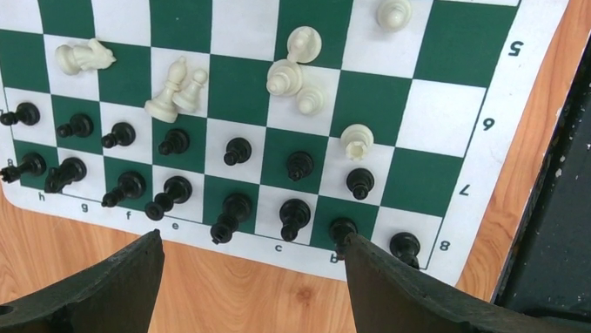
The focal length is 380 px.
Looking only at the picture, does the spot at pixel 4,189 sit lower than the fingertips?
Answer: No
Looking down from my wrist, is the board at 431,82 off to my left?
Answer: No
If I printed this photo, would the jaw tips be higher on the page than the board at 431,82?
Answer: No
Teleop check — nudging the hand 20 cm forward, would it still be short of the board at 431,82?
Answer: No
